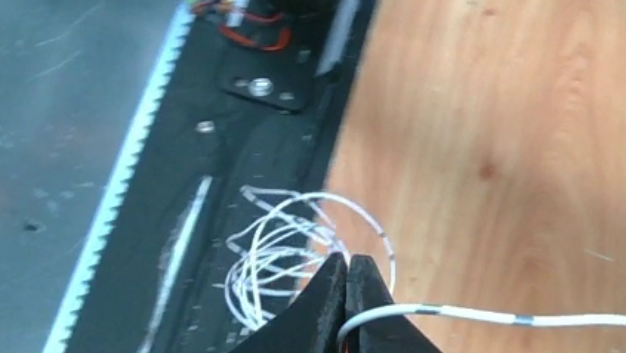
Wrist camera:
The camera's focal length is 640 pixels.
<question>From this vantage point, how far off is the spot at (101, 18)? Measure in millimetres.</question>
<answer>Approximately 511 millimetres.</answer>
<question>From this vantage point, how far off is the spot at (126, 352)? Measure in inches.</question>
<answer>The camera is 17.9 inches from the spot at (126, 352).</answer>
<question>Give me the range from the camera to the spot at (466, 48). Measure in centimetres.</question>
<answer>50.0 centimetres.</answer>
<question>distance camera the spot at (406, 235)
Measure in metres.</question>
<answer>Somewhere near 0.468 metres.</answer>
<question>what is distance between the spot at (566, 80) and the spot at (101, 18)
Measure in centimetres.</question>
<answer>The distance is about 36.7 centimetres.</answer>
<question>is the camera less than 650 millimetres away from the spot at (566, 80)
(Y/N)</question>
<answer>Y.</answer>
